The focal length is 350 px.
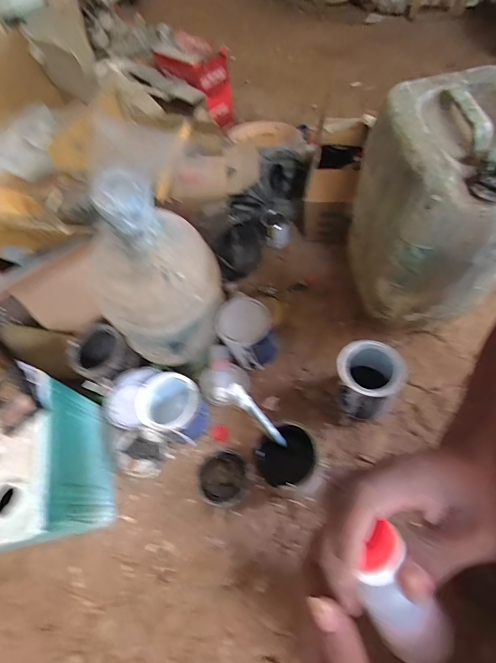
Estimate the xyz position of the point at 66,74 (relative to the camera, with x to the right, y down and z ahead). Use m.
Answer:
(-0.533, -0.755, 1.045)

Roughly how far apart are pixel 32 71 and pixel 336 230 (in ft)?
3.50

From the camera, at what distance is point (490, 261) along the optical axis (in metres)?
0.56

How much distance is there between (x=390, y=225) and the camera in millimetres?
577

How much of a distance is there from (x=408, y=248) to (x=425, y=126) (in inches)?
7.13

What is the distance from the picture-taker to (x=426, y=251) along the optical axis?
0.54 meters

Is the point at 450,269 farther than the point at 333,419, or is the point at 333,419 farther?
the point at 333,419

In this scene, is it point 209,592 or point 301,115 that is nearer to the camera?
point 209,592

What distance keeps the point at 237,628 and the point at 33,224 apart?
2.568 ft

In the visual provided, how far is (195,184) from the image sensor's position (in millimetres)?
927

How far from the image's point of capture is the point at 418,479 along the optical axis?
0.21m

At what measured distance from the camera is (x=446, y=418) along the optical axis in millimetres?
708

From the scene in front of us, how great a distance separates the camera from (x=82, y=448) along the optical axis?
2.054 feet

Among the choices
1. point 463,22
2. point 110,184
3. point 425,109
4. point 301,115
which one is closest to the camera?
point 110,184

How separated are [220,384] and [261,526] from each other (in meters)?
0.28

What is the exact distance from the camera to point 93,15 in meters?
1.59

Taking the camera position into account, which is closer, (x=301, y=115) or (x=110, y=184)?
(x=110, y=184)

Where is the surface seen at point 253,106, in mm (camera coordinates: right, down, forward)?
(27, -1024, 1620)

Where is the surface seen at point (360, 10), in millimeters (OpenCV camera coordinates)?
(526, -1494, 1659)

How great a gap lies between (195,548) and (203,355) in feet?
1.22

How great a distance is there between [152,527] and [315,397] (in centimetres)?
41.2

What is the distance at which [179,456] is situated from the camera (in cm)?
73.8

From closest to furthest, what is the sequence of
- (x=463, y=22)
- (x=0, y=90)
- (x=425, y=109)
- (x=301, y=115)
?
(x=425, y=109)
(x=0, y=90)
(x=301, y=115)
(x=463, y=22)
